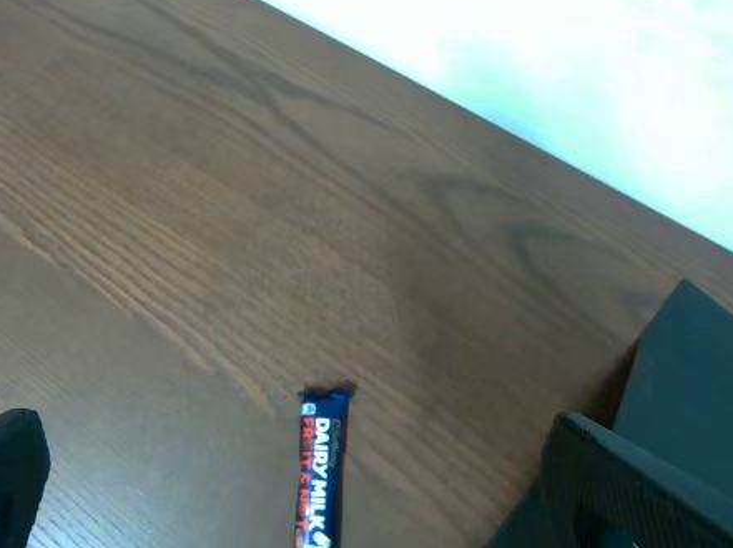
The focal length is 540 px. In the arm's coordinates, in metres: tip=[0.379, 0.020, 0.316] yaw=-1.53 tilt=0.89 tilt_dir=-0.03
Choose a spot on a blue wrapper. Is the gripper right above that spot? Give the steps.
Blue wrapper: at (324, 406)
Where the gripper would land: (249, 481)
Gap right in the picture ~ 0.053 m
Gap up in the picture ~ 0.051 m
Picture right, in the arm's axes = (cos(yaw), sin(yaw)) = (cos(-1.53), sin(-1.53)) = (0.041, -0.999)
Picture up, in the arm's axes = (-sin(yaw), cos(yaw)) = (0.999, 0.041)
Move = gap right * picture right + gap up * picture up = 0.053 * (0.041, -0.999) + 0.051 * (0.999, 0.041) = (0.053, -0.051) m
Target = tip + move = (0.379, 0.020) + (0.053, -0.051) = (0.432, -0.031) m
Length of the move = sqrt(0.053**2 + (-0.051)**2) = 0.074 m
Lined up (within 0.02 m)? 0.074 >= 0.02, so no
